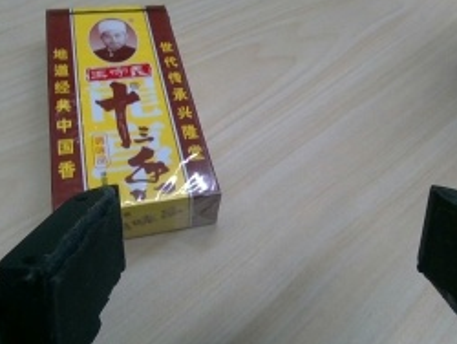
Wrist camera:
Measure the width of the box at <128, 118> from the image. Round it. 6 centimetres
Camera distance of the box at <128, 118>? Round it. 16 centimetres
